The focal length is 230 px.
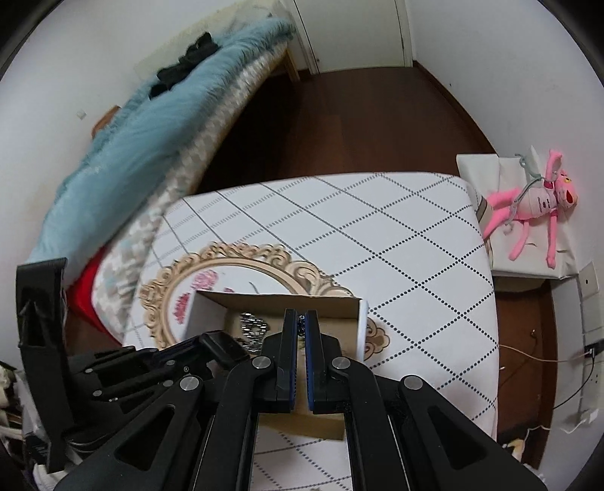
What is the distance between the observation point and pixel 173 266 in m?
0.361

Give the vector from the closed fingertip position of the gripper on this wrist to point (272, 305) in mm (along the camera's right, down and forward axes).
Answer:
(-29, 13, 103)

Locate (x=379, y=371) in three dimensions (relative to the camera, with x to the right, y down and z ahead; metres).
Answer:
(0.083, 0.119, 0.211)

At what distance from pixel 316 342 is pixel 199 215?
1.242 feet

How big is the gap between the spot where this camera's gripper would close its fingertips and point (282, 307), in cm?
10.7

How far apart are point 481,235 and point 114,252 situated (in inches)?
26.62

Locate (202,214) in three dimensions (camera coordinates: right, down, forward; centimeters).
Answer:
(-17.8, -7.7, 39.7)

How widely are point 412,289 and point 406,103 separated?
1.415 m

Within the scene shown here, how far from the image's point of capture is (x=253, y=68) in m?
0.852

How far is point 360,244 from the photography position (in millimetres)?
284

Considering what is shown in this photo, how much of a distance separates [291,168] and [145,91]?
1406 mm

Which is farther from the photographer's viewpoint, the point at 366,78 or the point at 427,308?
the point at 366,78

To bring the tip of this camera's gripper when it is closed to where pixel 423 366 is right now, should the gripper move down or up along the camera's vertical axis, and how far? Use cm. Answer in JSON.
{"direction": "down", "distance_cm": 7.8}

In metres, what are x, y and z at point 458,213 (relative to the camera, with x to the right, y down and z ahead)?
(0.215, -0.059, 0.259)

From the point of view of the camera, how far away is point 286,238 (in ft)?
1.047

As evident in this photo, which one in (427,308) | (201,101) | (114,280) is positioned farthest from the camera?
(201,101)

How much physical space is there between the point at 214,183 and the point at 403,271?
45.94 inches

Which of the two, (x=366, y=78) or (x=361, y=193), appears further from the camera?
(x=366, y=78)

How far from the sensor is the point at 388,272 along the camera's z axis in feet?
0.844

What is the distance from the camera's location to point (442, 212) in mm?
268

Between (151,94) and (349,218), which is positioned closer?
(349,218)

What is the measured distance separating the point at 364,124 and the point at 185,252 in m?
1.146

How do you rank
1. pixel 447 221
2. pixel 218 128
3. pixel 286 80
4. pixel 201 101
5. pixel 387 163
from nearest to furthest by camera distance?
pixel 447 221 → pixel 201 101 → pixel 218 128 → pixel 387 163 → pixel 286 80

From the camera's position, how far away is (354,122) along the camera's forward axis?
1.109 m

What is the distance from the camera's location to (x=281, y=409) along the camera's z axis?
2.63 inches

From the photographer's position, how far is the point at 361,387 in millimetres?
65

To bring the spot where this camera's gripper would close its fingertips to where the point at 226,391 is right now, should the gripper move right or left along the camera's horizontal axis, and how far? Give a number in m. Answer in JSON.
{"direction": "left", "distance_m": 0.024}
